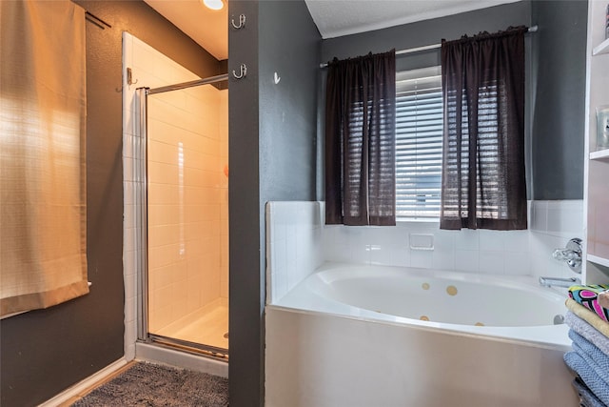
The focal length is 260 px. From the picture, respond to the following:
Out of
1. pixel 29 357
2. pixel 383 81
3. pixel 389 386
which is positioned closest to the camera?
pixel 389 386

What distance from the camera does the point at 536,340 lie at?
35.4 inches

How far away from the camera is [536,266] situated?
5.32ft

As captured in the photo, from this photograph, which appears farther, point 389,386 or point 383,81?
point 383,81

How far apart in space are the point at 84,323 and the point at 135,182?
0.88 m

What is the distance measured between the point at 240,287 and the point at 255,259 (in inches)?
6.4

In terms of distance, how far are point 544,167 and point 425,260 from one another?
2.97ft

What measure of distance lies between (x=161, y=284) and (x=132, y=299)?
223 millimetres

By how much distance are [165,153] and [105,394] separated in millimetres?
1542

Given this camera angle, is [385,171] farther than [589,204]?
Yes

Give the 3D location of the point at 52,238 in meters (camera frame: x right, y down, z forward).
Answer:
(-1.25, 0.17, 1.27)

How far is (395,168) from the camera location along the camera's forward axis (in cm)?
185

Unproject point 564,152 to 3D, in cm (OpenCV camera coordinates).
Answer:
(135, -26, 133)

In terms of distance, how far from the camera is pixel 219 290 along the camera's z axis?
2.51m

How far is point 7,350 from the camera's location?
1.15 metres

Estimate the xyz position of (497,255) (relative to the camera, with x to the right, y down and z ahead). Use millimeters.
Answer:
(1313, 357, 1749)

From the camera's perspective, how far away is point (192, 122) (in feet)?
7.41

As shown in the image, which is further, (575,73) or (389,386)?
(575,73)

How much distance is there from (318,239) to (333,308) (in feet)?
2.61

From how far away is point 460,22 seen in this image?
1.80 meters

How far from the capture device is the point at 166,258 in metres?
2.00

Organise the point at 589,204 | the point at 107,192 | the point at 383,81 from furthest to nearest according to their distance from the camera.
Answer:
the point at 383,81
the point at 107,192
the point at 589,204

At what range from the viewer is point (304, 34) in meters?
1.75
